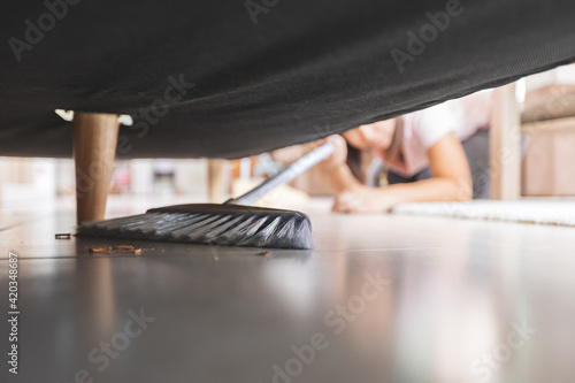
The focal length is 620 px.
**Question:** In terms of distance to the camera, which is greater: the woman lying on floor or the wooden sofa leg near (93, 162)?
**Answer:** The woman lying on floor.

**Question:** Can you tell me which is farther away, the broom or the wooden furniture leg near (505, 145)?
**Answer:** The wooden furniture leg.

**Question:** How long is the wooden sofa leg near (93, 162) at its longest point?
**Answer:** ~14.1 centimetres.

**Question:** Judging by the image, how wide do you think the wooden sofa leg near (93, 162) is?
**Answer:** ~5.2 centimetres.

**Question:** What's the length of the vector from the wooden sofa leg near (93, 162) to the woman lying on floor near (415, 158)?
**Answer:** ~108.6 centimetres.

